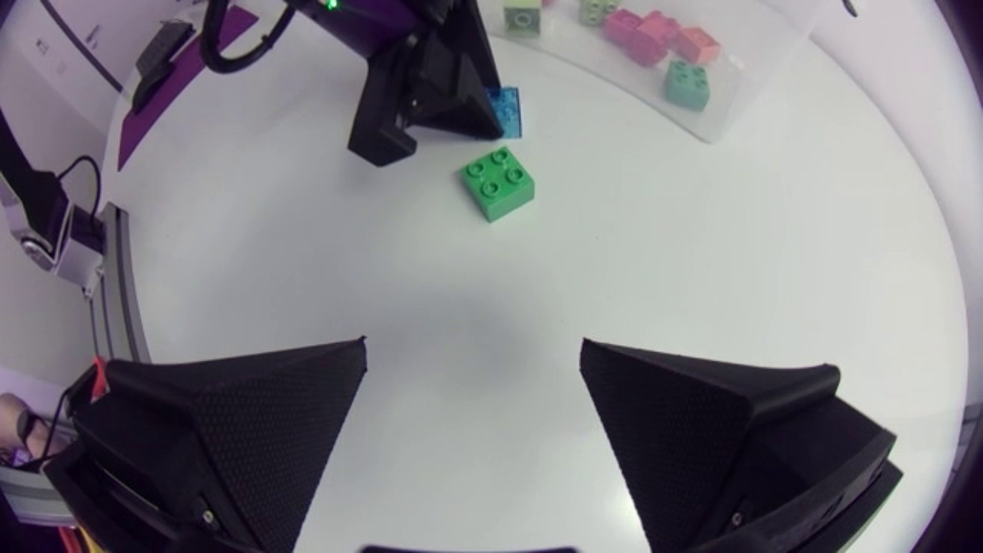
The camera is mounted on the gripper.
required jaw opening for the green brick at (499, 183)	32 mm
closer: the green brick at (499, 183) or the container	The green brick
